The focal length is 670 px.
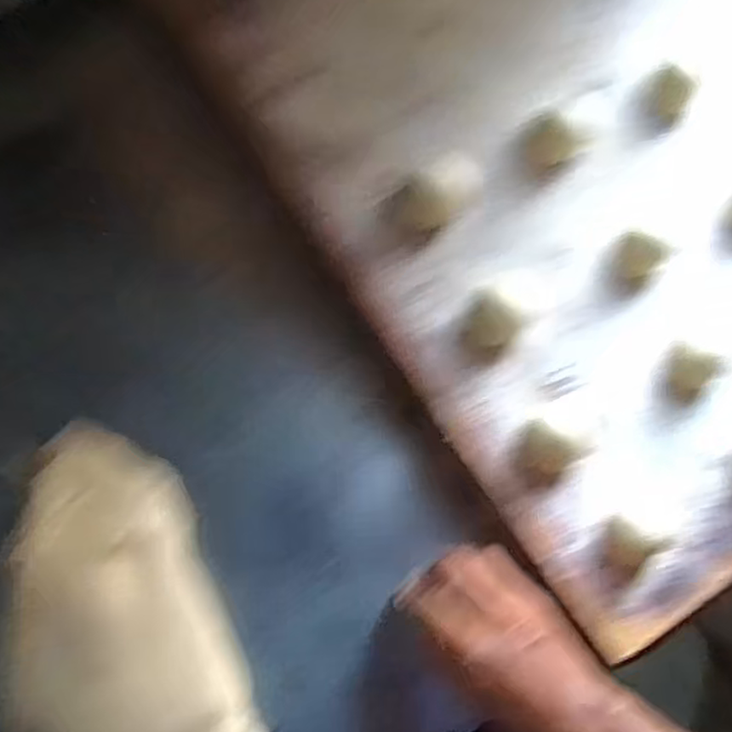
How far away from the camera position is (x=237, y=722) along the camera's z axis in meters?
0.422

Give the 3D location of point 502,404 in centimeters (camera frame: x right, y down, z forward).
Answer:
(9.7, 2.9, 45.2)

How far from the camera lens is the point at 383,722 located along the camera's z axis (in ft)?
1.442

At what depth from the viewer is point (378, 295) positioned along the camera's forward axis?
47.7cm

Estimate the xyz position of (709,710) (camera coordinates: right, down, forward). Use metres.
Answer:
(0.583, 0.584, 1.007)

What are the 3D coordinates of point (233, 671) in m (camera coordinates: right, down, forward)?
(-0.086, 0.206, 0.434)

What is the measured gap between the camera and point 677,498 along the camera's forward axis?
43.3cm

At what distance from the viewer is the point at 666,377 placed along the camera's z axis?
1.495 ft

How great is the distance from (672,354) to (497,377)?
12.9 cm

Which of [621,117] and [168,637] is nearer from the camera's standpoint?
[168,637]

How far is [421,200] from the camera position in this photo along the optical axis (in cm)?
48.1

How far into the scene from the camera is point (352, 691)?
1.472ft

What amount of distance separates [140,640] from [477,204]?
0.362m

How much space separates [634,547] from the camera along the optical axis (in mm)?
418

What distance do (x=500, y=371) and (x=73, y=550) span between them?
295mm

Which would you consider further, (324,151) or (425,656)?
(324,151)

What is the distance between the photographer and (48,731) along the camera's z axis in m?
0.404

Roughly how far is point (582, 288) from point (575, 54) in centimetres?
18.4

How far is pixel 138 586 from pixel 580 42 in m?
0.504

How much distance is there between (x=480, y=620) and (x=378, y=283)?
0.781 ft
